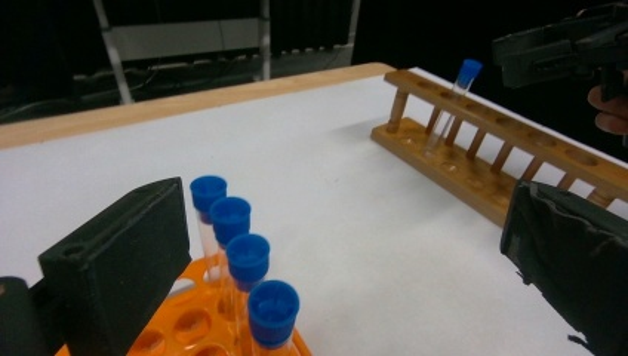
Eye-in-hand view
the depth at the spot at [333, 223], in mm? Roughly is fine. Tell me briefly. The depth is 290mm.
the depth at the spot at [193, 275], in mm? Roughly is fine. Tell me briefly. The depth is 183mm.
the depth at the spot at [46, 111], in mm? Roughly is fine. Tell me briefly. The depth is 1529mm.
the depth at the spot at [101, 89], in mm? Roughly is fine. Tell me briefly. The depth is 1755mm.
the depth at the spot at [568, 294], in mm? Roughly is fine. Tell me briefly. The depth is 67mm.
